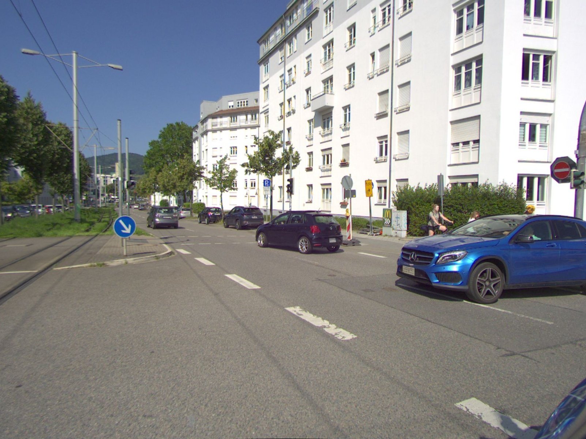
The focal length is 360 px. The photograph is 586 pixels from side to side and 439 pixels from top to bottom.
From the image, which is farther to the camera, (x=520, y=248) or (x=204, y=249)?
(x=204, y=249)

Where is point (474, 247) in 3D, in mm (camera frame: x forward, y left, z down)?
(6148, -3038, 446)

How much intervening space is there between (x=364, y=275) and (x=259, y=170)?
1639cm

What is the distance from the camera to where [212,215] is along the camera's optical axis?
32.6m

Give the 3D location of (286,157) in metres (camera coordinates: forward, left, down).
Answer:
(23.54, 0.44, -3.86)

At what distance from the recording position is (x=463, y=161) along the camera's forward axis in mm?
18885

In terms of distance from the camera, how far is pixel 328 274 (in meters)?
8.64

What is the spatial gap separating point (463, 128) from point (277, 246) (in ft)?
38.0

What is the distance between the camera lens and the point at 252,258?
11191mm

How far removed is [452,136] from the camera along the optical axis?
19308mm

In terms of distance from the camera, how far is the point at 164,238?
17735 mm

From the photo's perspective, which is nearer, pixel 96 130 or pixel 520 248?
pixel 520 248

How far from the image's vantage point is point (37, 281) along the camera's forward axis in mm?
6817

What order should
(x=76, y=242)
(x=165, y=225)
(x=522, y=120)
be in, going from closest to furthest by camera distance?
(x=76, y=242) < (x=522, y=120) < (x=165, y=225)

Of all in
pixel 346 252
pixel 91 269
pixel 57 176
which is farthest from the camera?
pixel 57 176

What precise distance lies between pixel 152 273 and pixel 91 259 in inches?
103

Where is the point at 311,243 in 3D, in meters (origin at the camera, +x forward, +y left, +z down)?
(12.51, -0.64, 0.81)

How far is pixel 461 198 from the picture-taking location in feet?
56.1

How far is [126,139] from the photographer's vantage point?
608 inches

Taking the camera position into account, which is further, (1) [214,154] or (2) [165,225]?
(1) [214,154]

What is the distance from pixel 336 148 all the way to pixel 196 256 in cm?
1993

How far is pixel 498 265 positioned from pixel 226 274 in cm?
535

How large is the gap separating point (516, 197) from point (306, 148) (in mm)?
19812
